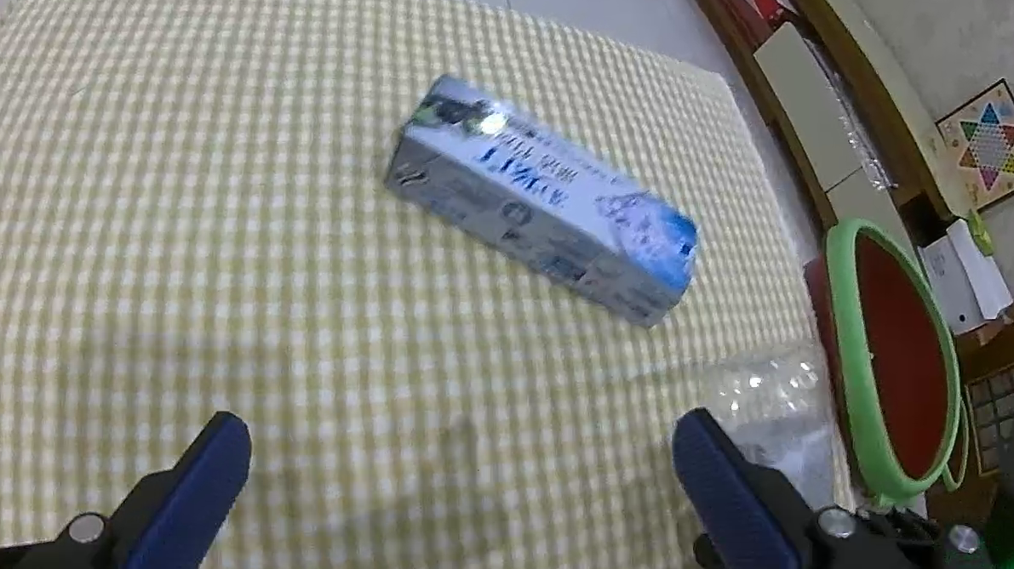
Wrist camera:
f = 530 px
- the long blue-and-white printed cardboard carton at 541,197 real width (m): 0.060
